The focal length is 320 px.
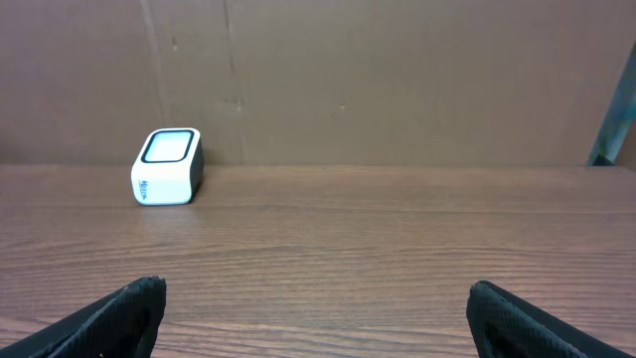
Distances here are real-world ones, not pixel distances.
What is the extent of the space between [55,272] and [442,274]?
443 mm

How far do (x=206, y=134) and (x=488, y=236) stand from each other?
1.674ft

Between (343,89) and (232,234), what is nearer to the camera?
(232,234)

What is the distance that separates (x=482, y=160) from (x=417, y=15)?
0.962ft

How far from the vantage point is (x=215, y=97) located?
1.945 ft

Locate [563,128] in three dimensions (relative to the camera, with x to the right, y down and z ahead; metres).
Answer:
(0.450, -0.088, 0.577)

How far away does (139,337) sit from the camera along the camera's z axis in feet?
0.277

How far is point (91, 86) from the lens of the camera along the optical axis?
600mm

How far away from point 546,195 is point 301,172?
1.345ft

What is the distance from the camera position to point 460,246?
403 mm

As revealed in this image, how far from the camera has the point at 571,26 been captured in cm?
50.4

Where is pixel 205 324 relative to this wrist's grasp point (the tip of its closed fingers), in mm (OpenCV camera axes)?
(-103, 104, 207)

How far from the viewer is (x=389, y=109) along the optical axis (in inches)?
22.92

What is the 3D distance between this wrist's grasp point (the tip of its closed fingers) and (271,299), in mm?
254

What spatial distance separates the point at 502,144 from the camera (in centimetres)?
59.7

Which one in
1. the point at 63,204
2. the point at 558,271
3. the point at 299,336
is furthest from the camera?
the point at 63,204

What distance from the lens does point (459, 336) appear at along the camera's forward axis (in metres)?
0.287

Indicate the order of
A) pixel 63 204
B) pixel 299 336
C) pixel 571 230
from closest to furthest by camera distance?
pixel 299 336 < pixel 571 230 < pixel 63 204

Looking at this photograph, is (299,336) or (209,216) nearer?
(299,336)

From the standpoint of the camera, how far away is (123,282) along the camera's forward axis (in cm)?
35.2

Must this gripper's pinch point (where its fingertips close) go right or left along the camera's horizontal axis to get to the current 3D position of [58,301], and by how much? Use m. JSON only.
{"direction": "left", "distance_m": 0.266}

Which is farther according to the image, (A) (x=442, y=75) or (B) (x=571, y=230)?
(A) (x=442, y=75)

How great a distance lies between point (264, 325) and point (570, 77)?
61.5cm

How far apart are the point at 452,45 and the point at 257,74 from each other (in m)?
0.332

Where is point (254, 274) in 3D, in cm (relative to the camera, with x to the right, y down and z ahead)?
(-6.8, 10.9, 36.2)

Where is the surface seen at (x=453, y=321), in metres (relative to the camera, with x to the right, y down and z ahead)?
(0.130, 0.136, 0.301)

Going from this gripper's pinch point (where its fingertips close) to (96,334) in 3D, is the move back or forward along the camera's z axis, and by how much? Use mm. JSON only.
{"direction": "back", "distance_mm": 26}
